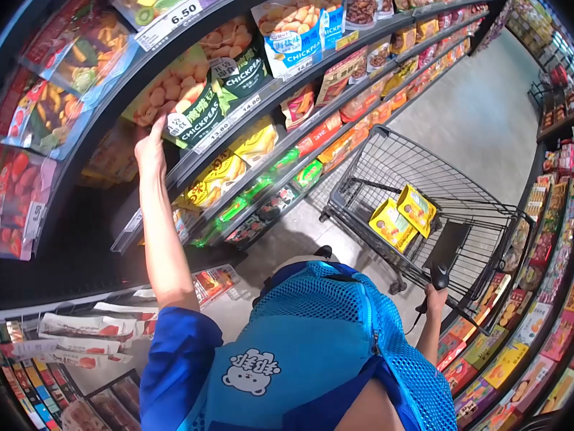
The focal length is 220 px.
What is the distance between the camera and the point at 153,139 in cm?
31.2

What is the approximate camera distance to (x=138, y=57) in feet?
0.591

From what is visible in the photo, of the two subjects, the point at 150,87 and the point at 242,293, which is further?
the point at 242,293

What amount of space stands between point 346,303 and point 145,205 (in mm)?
372

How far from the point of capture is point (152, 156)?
31.6 cm

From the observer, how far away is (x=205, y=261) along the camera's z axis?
3.859ft

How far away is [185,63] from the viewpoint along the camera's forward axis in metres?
0.265

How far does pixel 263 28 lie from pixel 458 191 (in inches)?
35.65

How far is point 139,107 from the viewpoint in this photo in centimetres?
27.3

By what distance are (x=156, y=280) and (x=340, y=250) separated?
48.10 inches

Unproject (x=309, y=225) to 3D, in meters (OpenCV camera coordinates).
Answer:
(0.148, 0.065, 1.426)

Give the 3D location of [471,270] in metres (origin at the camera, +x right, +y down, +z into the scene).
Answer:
(0.724, 0.219, 0.615)

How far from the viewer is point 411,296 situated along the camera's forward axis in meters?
1.273

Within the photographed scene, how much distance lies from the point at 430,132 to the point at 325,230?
1.147 m

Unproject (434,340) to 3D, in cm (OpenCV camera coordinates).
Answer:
(37.4, 31.8, 39.3)

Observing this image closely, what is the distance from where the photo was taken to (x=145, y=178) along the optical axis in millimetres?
322

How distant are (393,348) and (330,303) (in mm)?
122

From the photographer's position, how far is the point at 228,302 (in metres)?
1.373

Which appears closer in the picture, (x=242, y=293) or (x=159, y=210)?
(x=159, y=210)

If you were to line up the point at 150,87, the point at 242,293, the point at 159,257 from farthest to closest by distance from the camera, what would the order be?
the point at 242,293
the point at 159,257
the point at 150,87

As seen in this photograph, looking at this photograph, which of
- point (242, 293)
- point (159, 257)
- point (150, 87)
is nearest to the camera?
point (150, 87)

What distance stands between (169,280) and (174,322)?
0.344 ft
